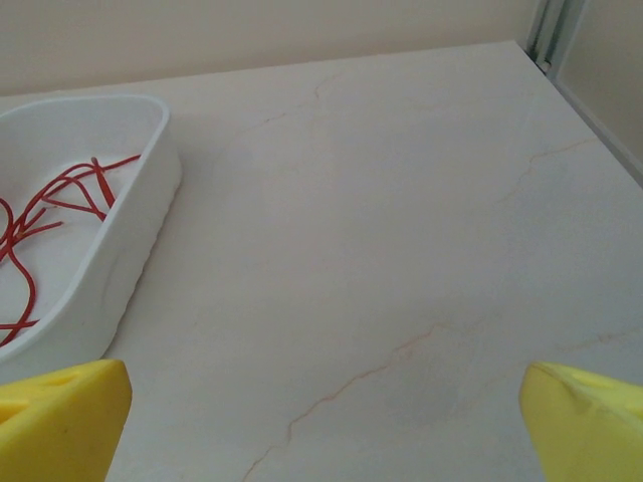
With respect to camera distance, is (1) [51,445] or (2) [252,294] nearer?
(1) [51,445]

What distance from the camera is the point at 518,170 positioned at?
0.324m

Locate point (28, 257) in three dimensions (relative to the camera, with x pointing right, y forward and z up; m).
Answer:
(-0.225, 0.302, -0.013)

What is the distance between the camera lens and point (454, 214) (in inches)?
11.73

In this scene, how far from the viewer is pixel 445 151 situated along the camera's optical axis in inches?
13.68

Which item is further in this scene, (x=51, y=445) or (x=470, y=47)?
(x=470, y=47)

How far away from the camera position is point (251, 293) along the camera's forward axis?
267mm

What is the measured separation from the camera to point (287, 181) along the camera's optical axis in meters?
0.339

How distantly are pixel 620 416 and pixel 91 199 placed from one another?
0.374 metres

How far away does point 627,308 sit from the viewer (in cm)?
23.7

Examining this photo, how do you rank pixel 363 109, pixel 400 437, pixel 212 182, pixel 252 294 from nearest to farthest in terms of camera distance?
pixel 400 437, pixel 252 294, pixel 212 182, pixel 363 109

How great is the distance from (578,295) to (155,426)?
10.36 inches

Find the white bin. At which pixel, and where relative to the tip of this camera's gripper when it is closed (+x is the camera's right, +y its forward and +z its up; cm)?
(132, 252), offset (-12.5, 16.6, 2.6)

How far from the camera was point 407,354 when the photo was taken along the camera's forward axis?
0.230 meters

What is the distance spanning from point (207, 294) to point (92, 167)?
0.186 meters

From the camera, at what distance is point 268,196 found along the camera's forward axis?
0.329 metres

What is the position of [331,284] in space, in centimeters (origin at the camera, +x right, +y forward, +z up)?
(0.8, 26.7, -2.9)

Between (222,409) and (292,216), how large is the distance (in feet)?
0.492
